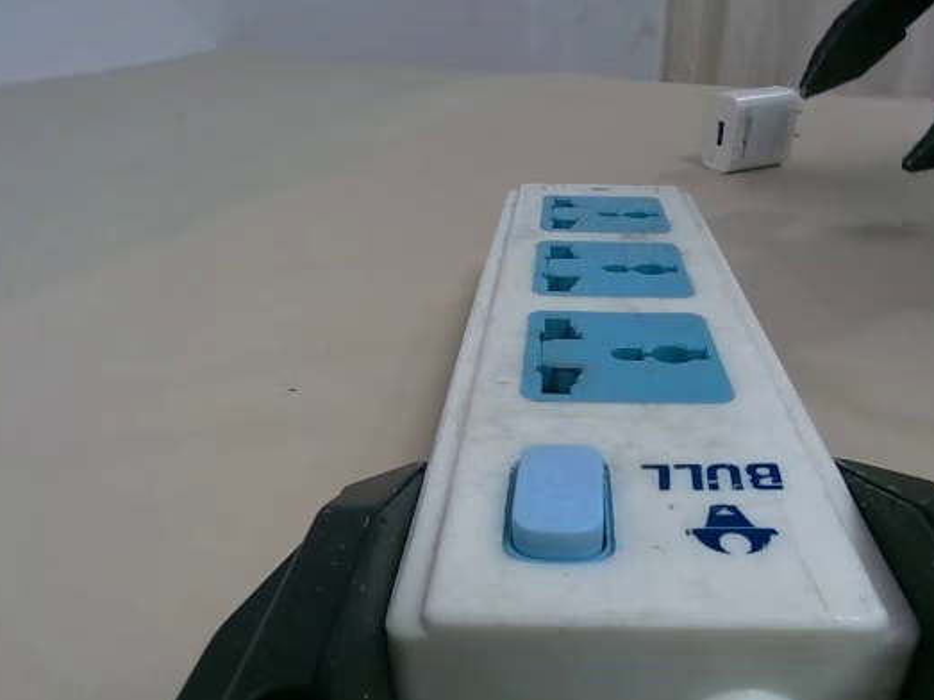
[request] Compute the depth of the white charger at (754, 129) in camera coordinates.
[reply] Around 14.0 in.
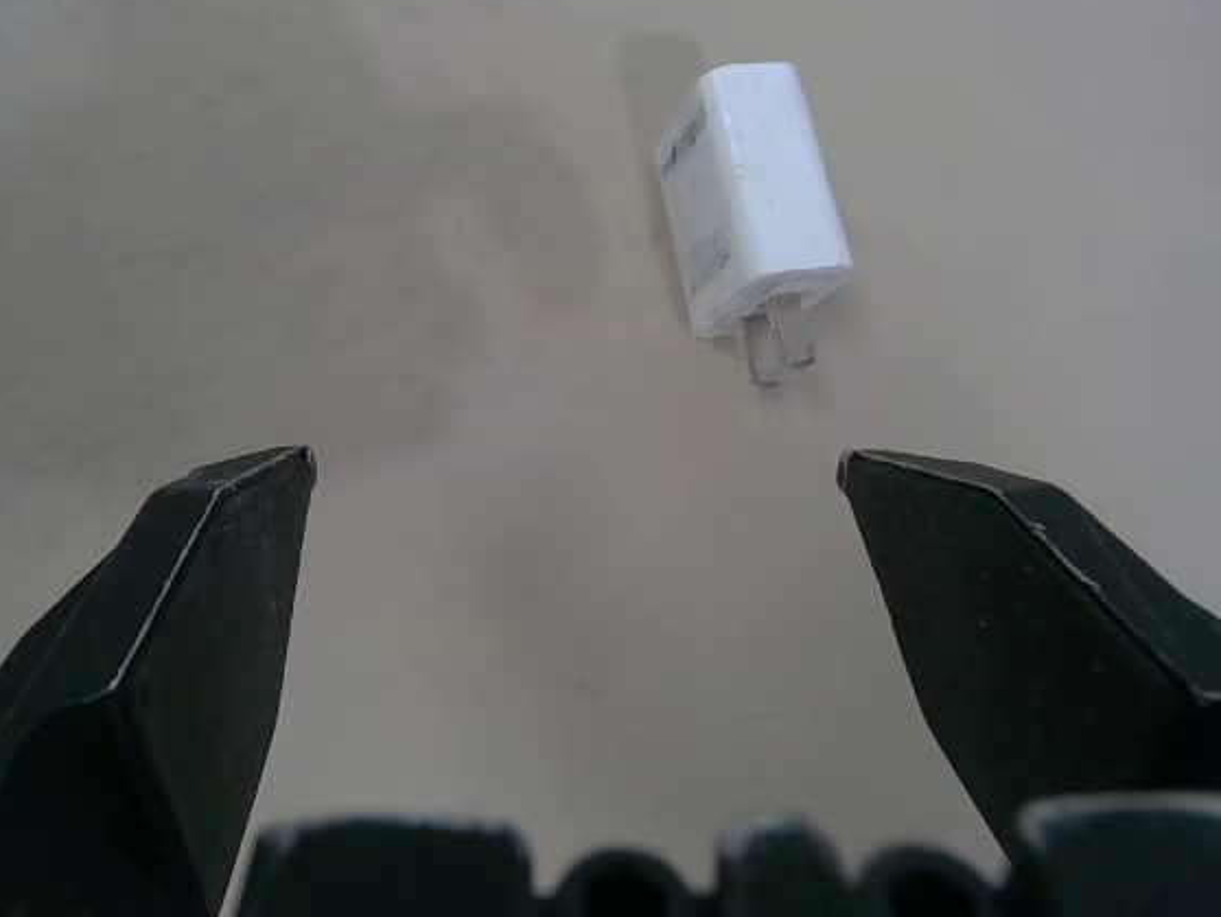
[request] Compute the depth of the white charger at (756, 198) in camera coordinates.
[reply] Around 6.5 in.
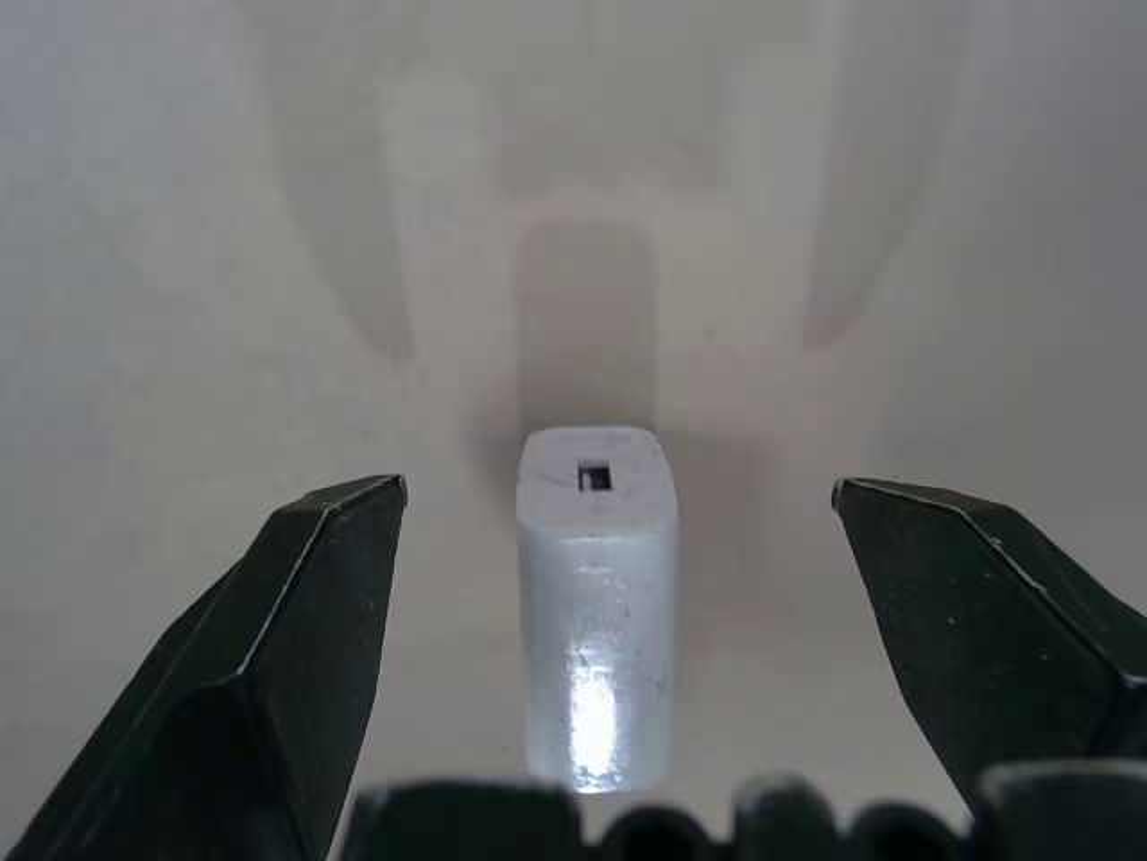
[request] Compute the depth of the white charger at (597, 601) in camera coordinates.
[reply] Around 3.9 in.
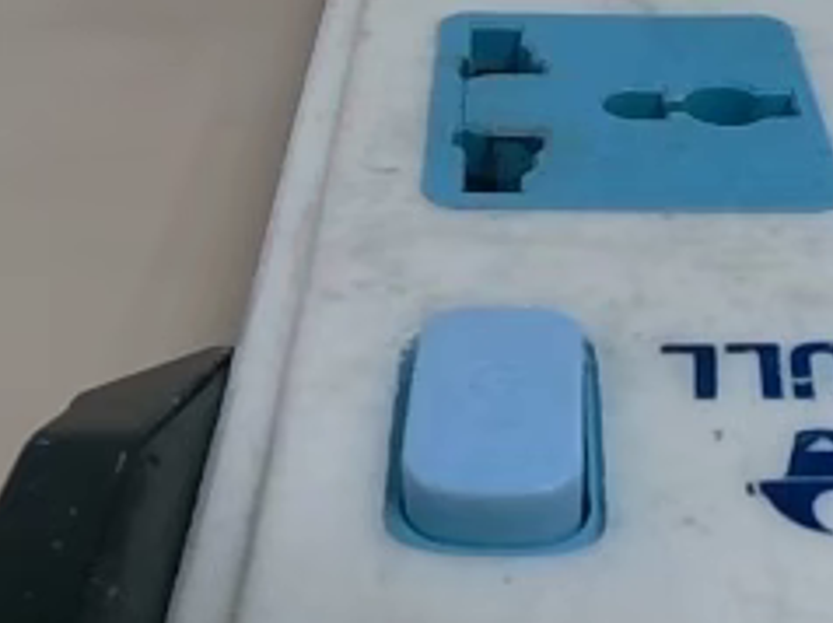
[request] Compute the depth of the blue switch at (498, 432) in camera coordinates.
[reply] Around 3.2 in.
